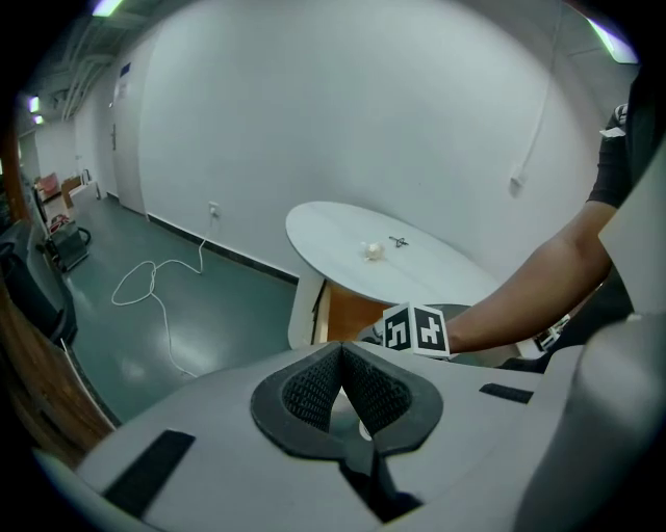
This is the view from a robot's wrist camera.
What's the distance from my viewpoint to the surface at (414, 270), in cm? 43.2 cm
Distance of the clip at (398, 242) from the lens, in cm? 53.9 cm
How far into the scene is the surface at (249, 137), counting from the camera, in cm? 69.4 cm
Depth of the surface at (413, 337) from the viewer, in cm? 16.2 cm
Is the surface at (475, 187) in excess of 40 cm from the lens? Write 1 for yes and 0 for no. 1
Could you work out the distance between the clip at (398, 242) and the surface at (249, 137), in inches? 39.2 in
